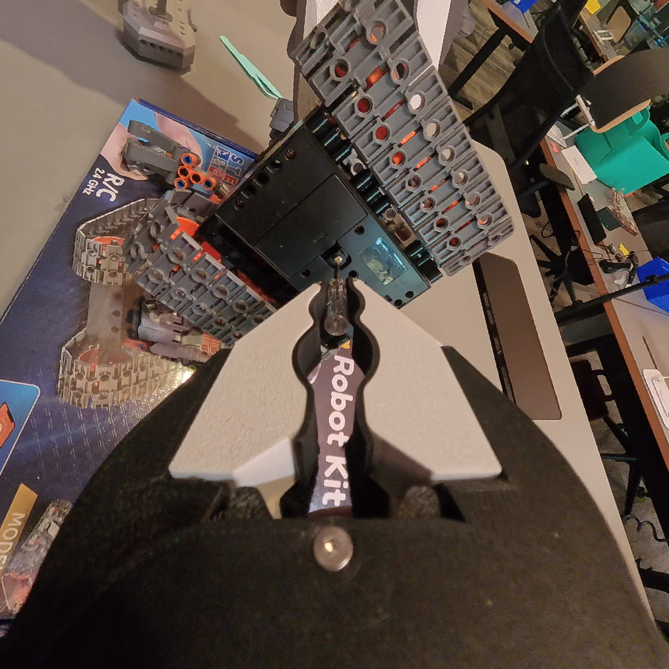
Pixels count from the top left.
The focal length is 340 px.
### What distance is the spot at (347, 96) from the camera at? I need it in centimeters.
About 12.1 cm.

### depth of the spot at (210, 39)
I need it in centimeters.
I'd estimate 38.7 cm.

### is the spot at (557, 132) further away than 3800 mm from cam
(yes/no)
No.

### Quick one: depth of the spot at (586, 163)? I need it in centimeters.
Roughly 176.8 cm from the viewpoint.

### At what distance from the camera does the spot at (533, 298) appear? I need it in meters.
The camera is 0.546 m from the spot at (533, 298).

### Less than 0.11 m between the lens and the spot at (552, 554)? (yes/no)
Yes.

